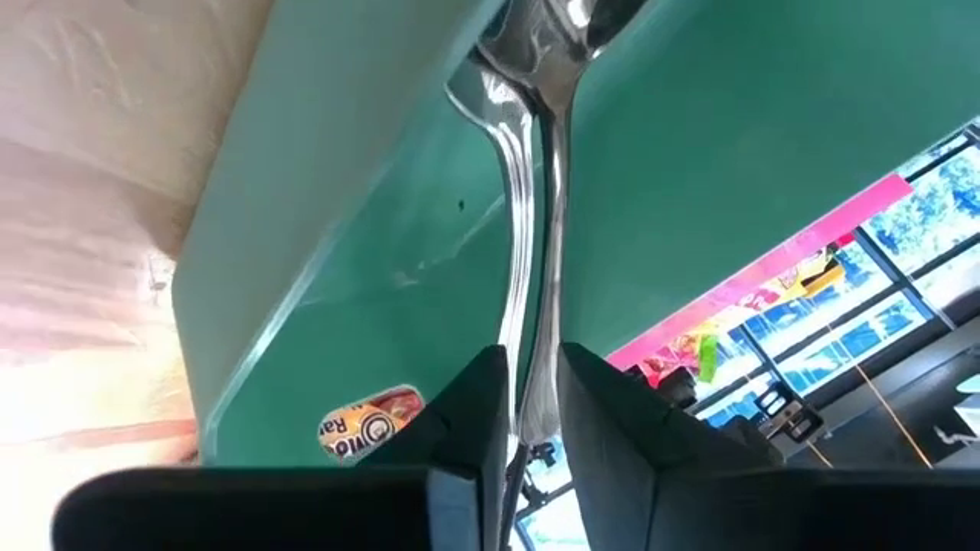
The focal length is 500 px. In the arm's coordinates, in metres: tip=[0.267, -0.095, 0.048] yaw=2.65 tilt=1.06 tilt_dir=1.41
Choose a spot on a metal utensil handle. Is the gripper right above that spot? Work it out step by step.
Metal utensil handle: pixel (527, 230)
Where the gripper would land: (505, 312)
Error right in the picture ≈ 0.011 m
Error up in the picture ≈ 0.016 m
Picture right, in the arm's axes = (cos(yaw), sin(yaw)) = (cos(2.65), sin(2.65)) = (-0.882, 0.472)
Picture up, in the arm's axes = (-sin(yaw), cos(yaw)) = (-0.472, -0.882)
Move = error right × picture right + error up × picture up = 0.011 × (-0.882, 0.472) + 0.016 × (-0.472, -0.882) = (-0.017, -0.009) m
Goal = tip + move = (0.267, -0.095) + (-0.017, -0.009) = (0.250, -0.104) m
Distance to move = √((-0.017)² + (-0.009)²) = 0.019 m
Lined up (within 0.02 m)? 0.019 < 0.02, so yes
